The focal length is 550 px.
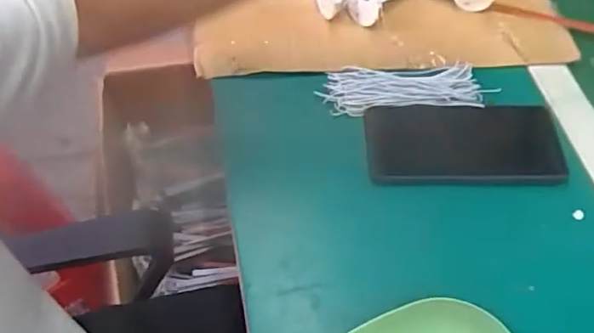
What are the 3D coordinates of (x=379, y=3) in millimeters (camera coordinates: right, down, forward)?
(81, -160, 537)

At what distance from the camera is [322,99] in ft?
1.605

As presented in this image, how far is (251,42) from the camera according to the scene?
1.732ft

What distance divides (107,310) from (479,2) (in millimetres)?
513

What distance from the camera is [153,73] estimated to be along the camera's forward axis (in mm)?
1109

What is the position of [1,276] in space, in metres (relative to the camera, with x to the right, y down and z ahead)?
(-0.219, 0.082, 0.404)

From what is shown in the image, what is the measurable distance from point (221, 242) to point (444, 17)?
59.6 centimetres

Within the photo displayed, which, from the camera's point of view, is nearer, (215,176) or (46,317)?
(46,317)

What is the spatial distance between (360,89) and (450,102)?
0.269 ft

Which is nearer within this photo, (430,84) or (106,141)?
(430,84)

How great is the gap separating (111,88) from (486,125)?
84.4 centimetres

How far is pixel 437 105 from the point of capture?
490 mm

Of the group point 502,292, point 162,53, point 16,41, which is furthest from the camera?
point 162,53

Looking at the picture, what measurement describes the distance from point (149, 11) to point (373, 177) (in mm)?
216

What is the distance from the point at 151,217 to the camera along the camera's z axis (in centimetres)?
62.6

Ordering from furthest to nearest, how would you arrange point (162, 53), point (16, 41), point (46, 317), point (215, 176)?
point (215, 176) → point (162, 53) → point (46, 317) → point (16, 41)

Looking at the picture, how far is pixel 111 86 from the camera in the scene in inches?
43.60

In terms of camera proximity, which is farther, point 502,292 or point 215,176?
point 215,176

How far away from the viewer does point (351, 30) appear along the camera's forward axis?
0.547 metres

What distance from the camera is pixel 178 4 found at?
1.305ft

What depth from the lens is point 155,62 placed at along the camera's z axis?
1.033m

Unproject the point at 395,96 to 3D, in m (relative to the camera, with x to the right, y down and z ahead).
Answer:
(0.089, -0.064, 0.495)

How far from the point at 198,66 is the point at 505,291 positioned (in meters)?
0.324
